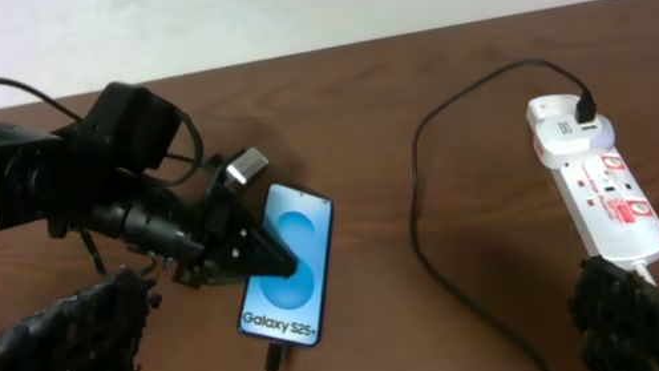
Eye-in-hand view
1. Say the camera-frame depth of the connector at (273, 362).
about 38.7 centimeters
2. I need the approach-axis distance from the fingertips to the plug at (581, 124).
about 32.4 centimeters
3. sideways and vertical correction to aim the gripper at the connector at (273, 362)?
left: 7.0 centimeters, down: 26.4 centimeters
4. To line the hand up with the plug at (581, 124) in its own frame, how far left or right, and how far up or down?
right: 22.5 centimeters, down: 8.2 centimeters
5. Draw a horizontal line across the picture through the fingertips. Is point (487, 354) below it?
yes
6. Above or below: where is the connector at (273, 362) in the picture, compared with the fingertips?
below
